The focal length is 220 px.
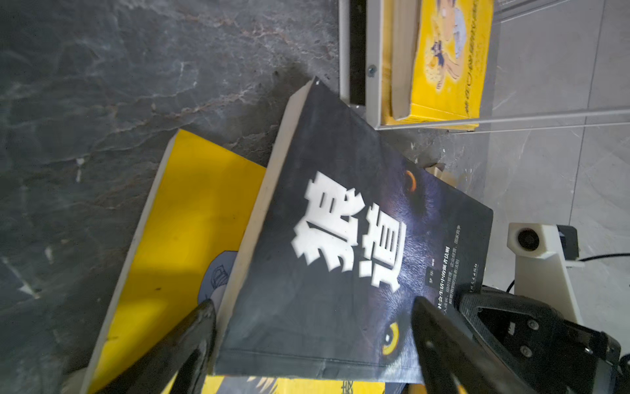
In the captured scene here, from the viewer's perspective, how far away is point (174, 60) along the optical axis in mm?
102

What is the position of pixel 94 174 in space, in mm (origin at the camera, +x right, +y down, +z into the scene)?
(-88, -5, 88)

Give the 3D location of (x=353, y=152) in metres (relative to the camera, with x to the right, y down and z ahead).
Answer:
(0.025, -0.021, 0.144)

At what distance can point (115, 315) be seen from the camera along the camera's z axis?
3.05 inches

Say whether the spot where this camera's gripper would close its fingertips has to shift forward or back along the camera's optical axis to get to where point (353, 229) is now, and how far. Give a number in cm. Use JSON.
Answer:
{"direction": "forward", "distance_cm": 4.4}

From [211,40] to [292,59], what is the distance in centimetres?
5.2

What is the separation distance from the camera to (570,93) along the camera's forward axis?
549 millimetres

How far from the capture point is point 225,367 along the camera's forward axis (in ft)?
0.296

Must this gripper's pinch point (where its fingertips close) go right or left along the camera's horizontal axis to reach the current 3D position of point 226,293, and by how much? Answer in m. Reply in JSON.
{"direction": "left", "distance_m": 0.040}

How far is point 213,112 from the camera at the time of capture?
0.116 meters

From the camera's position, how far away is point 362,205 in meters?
0.144

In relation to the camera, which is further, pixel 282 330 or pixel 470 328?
pixel 470 328

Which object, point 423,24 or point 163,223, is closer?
point 163,223

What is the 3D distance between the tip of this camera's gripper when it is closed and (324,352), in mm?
43

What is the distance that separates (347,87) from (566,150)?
0.725 meters

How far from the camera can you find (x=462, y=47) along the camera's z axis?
219 millimetres

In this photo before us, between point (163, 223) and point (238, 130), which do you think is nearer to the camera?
point (163, 223)

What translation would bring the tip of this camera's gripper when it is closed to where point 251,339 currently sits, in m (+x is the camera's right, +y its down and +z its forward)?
(-0.027, 0.012, 0.004)

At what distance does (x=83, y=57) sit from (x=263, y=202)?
0.086m

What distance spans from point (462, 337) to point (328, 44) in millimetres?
178

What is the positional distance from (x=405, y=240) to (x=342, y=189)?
0.227 feet

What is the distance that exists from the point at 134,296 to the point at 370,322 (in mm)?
128

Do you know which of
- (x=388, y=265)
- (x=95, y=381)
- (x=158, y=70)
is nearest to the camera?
(x=95, y=381)

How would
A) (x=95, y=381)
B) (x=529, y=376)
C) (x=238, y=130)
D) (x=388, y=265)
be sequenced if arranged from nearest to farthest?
(x=95, y=381) < (x=238, y=130) < (x=388, y=265) < (x=529, y=376)

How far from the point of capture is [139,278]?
0.271ft

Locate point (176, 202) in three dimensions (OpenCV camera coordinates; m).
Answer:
(-0.057, 0.006, 0.091)

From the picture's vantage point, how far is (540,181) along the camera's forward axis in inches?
23.73
